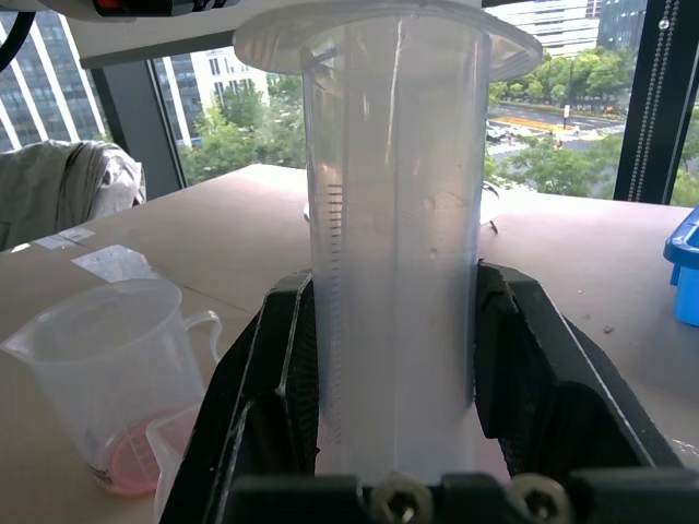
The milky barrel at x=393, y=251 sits 3.0 inches from the camera.
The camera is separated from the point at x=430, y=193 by 2.9 inches.
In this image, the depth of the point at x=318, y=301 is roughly 3.3 inches.
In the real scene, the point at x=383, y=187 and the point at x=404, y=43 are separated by 0.9 inches, point to point.
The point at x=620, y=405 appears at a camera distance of 2.4 inches.
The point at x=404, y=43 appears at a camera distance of 2.7 inches.
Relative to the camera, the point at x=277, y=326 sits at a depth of 2.8 inches.
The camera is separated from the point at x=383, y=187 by 2.9 inches.
